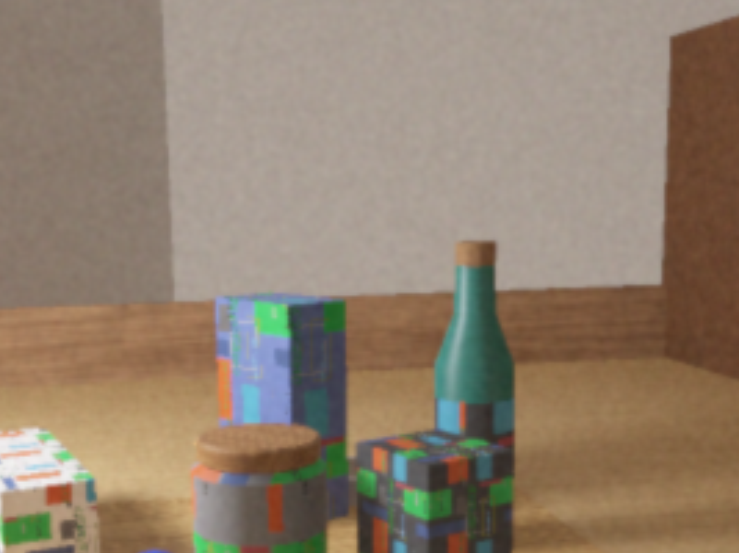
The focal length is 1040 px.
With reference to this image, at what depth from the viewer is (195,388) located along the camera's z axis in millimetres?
1464

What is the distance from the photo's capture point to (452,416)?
0.771 meters

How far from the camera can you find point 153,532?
0.821 m

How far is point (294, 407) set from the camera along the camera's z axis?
821mm

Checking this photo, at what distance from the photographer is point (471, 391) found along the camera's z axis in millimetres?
764

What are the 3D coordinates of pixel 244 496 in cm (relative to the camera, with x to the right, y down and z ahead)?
(-7.2, 12.9, 59.5)

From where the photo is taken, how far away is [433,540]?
1.868 ft

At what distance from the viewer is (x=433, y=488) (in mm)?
567

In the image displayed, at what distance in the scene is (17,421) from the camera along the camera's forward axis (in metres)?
1.250

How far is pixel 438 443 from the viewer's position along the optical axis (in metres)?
0.614
